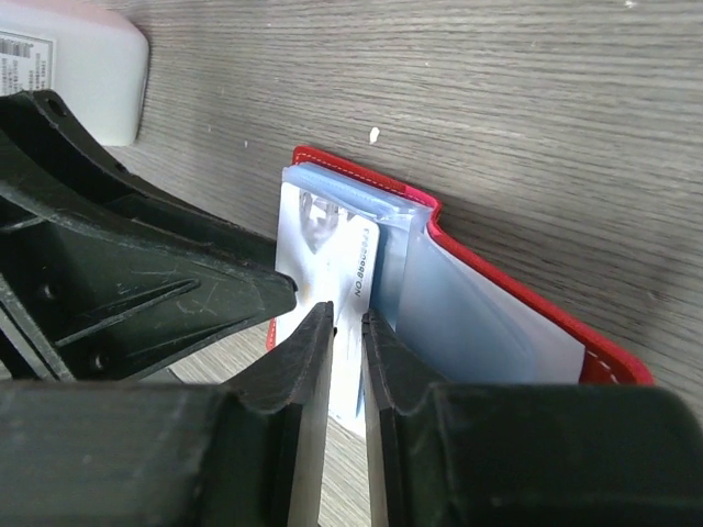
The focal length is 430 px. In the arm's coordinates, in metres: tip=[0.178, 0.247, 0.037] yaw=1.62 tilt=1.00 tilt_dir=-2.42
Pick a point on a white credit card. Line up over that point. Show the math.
White credit card: pixel (327, 244)
Where the gripper would land: (355, 312)
Gap right in the image ≈ -0.011 m
Gap up in the image ≈ 0.024 m
Image right, in the arm's axes = (cos(yaw), sin(yaw)) = (cos(1.62), sin(1.62)) = (-0.049, 0.999)
Image up, in the arm's axes = (-sin(yaw), cos(yaw)) = (-0.999, -0.049)
Move = gap right × image right + gap up × image up = -0.011 × (-0.049, 0.999) + 0.024 × (-0.999, -0.049) = (-0.023, -0.012) m
Goal = tip + move = (0.178, 0.247) + (-0.023, -0.012) = (0.155, 0.235) m
Distance to move = √((-0.023)² + (-0.012)²) = 0.026 m
Already lined up (within 0.02 m)? 0.026 ≥ 0.02, so no
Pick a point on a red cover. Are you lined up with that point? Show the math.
Red cover: pixel (609, 365)
Where the gripper would land: (355, 312)
Gap right in the image ≈ 0.081 m
Gap up in the image ≈ 0.003 m
Image right, in the arm's axes = (cos(yaw), sin(yaw)) = (cos(1.62), sin(1.62)) = (-0.049, 0.999)
Image up, in the arm's axes = (-sin(yaw), cos(yaw)) = (-0.999, -0.049)
Move = gap right × image right + gap up × image up = 0.081 × (-0.049, 0.999) + 0.003 × (-0.999, -0.049) = (-0.007, 0.081) m
Goal = tip + move = (0.178, 0.247) + (-0.007, 0.081) = (0.171, 0.328) m
Distance to move = √((-0.007)² + 0.081²) = 0.081 m
Lined up (within 0.02 m)? 0.081 ≥ 0.02, so no
